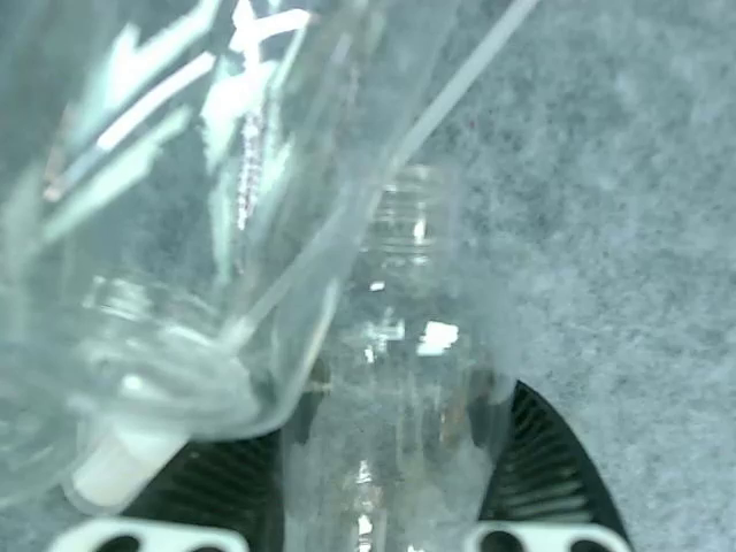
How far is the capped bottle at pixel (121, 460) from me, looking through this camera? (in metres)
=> Close to 0.125 metres.
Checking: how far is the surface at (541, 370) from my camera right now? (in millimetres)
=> Its depth is about 125 millimetres.
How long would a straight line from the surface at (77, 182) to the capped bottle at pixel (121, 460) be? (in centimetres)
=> I get 6.6 centimetres.
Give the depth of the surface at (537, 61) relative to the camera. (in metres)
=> Somewhere near 0.100 metres.
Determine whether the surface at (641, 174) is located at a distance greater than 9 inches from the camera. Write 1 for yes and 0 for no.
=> 0
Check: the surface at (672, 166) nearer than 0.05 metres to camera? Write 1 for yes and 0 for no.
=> 0
